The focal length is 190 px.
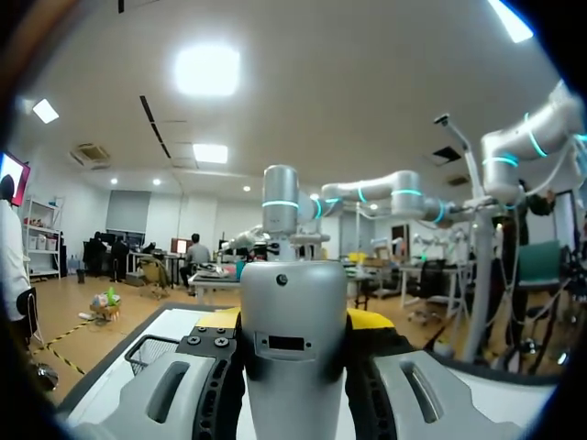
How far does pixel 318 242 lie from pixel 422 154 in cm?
236.7

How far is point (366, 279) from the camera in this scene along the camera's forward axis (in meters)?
2.145

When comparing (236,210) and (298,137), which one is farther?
(236,210)

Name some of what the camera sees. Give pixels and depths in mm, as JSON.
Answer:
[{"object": "probe", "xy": [292, 368], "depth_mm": 65}]

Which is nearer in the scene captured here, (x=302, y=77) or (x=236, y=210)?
(x=302, y=77)

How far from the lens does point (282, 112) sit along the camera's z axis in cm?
209.7

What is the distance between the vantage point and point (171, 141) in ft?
7.971

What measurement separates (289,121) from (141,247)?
173.93 inches

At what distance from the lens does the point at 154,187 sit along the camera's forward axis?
4.069 m

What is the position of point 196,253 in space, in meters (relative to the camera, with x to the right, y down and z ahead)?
(-2.080, 0.544, 3.585)

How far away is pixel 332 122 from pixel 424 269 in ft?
7.571

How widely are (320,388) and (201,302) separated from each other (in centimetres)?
161.8

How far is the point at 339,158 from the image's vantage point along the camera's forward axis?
3206 millimetres

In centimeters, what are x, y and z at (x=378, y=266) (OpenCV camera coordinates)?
(179.7, 88.3, 404.4)

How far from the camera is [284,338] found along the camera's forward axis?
68 mm

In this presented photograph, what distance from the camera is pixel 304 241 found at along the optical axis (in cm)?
218.2

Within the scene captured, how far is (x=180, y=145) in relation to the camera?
2.584 metres

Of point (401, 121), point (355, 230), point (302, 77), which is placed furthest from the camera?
point (355, 230)
